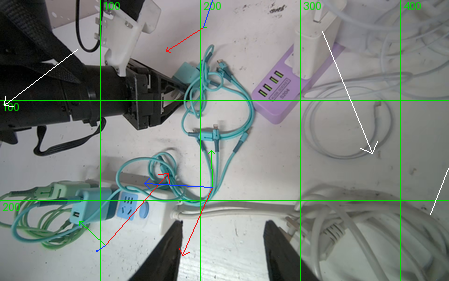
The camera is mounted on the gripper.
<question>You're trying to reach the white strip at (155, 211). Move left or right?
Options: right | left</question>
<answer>left</answer>
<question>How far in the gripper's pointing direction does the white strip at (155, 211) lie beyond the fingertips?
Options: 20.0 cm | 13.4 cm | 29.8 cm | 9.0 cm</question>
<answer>9.0 cm</answer>
